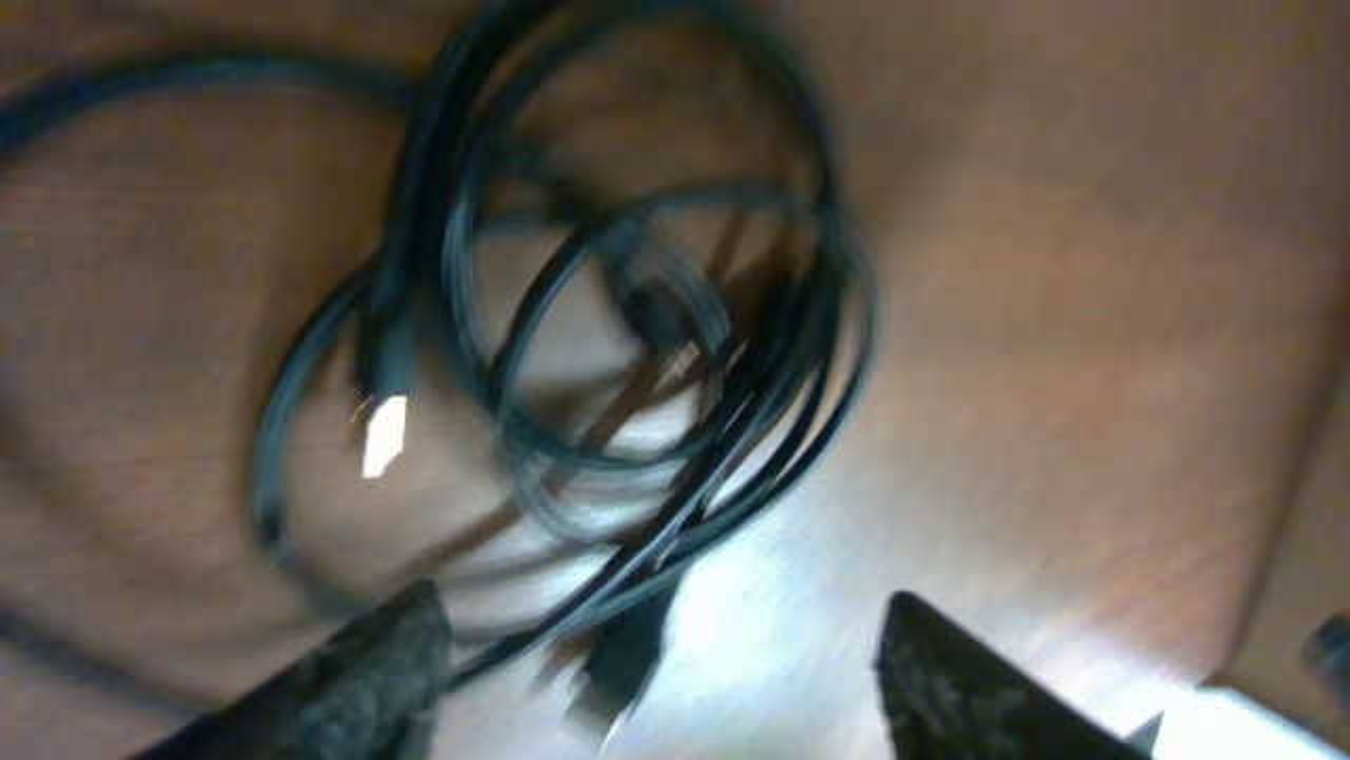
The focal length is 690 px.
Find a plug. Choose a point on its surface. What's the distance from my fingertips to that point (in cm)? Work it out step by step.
Where the fingertips would meet: at (670, 624), depth ≈ 9.5 cm
Plug: at (625, 651), depth ≈ 20.4 cm
Forward = object depth − fingertip depth = 20.4 − 9.5 = 10.9 cm
Right of the fingertips ≈ -1.5 cm
Down from the fingertips ≈ 4.7 cm
Total distance = √(forward² + right² + down²) = √(10.9² + (-1.5)² + 4.7²) = 12.0 cm
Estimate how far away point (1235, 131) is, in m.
0.35
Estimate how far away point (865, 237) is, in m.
0.23
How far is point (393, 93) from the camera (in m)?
0.14
